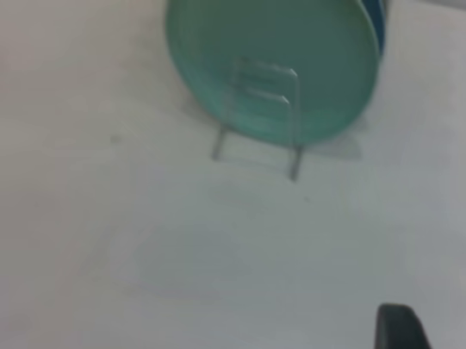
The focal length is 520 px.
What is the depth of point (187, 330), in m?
0.44
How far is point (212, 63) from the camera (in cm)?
52.7
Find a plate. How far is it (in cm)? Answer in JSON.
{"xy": [324, 39], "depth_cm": 47.9}
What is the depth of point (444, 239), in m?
0.51
